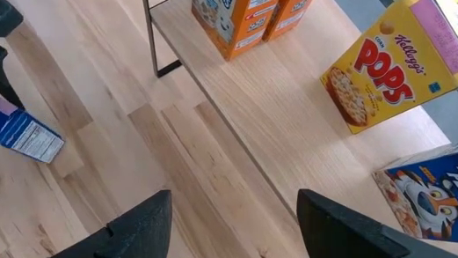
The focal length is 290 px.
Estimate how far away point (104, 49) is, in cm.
44.7
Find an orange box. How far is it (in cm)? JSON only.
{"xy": [232, 14], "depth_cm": 24.1}
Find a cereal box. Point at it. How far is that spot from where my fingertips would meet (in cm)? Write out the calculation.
Where the fingertips would meet: pixel (238, 200), depth: about 10.9 cm
Cereal box: pixel (418, 55), depth: about 20.1 cm
Ahead = object depth - fingertip depth = 20.1 - 10.9 = 9.2 cm
Right of the fingertips: about 13.7 cm
Down from the fingertips: about -8.7 cm
Straight-line distance = sqrt(ahead^2 + right^2 + down^2) = sqrt(9.2^2 + 13.7^2 + (-8.7)^2) = 18.7 cm
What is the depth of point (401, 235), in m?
0.07
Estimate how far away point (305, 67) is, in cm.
31.2
